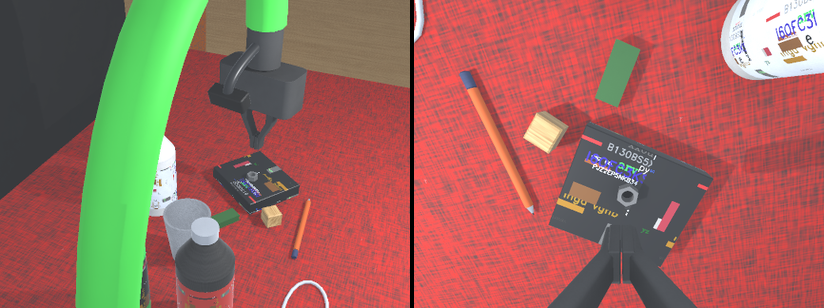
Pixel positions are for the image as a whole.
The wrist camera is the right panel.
[INFO] pixel (723, 145)–the pen seen at (496, 138) distance: 201 mm
[INFO] the cube seen at (545, 132) distance from viewpoint: 179 mm
[INFO] distance from the block seen at (618, 73) to the nut seen at (625, 200): 102 mm
[INFO] camera depth of the block seen at (618, 73): 180 mm
[INFO] closer to viewer the nut seen at (625, 200) vs the bottle seen at (816, 17): the bottle
[INFO] measured depth of the box seen at (642, 170): 186 mm
[INFO] line length pixel (504, 210) to the box seen at (642, 170): 147 mm
